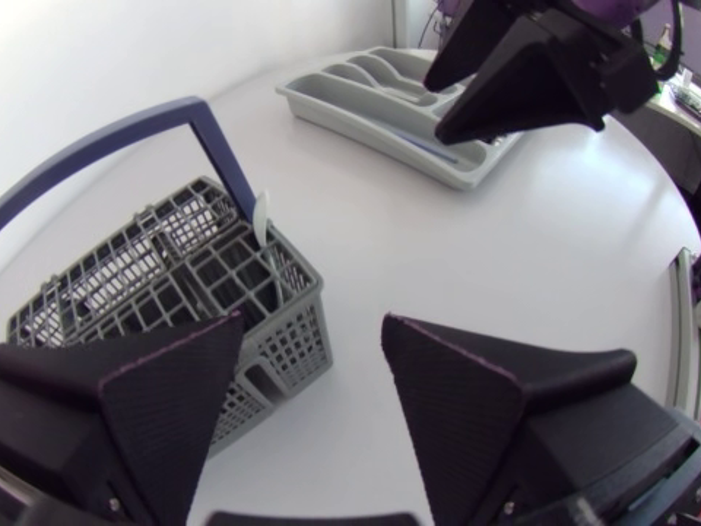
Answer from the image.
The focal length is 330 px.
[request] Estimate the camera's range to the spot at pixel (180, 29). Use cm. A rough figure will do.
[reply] Around 47 centimetres.
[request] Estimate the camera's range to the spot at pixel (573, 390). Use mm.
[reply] About 44 millimetres from the camera.
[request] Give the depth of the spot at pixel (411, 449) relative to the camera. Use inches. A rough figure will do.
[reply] Depth: 9 inches.
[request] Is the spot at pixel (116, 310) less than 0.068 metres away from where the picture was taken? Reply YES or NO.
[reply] NO.
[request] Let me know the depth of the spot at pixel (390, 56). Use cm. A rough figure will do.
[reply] 59 centimetres.
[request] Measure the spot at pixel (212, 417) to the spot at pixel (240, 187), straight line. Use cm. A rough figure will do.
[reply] 14 centimetres or so.
